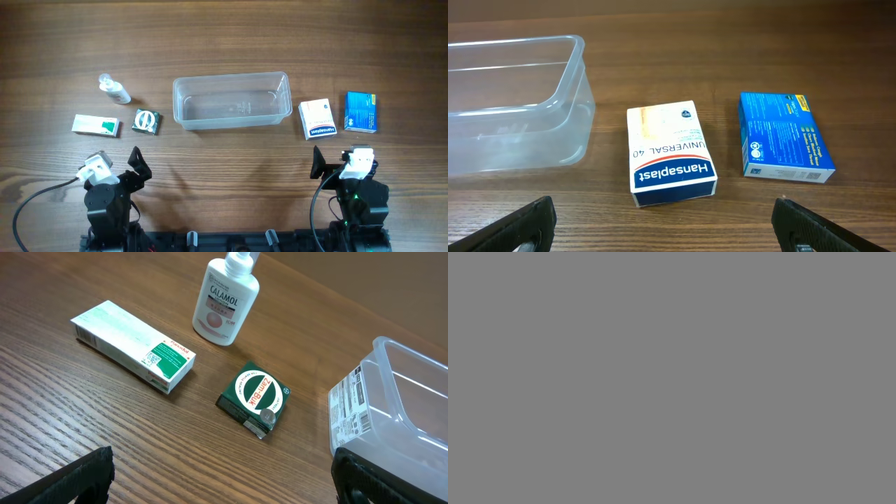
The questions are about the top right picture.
The lateral shift required before the jaws line up with the Hansaplast box @ (672,158) is 1mm right.
The blue box @ (784,136) sits 191mm from the gripper's fingertips.
The Hansaplast box @ (672,158) has a depth from the camera of 217mm.
